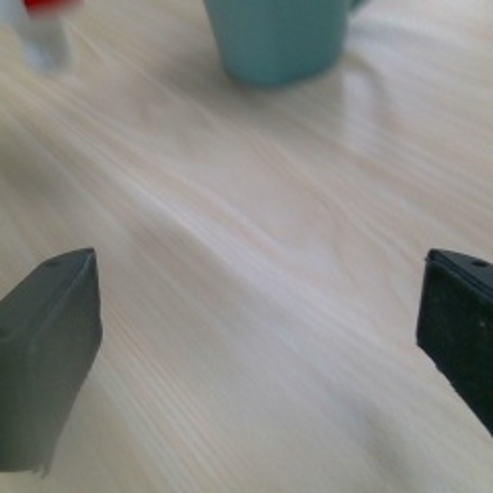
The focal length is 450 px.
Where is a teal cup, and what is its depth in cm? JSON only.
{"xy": [280, 35], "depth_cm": 22.0}
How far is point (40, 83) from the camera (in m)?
0.295
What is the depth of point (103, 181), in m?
0.228
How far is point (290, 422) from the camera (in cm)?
14.7
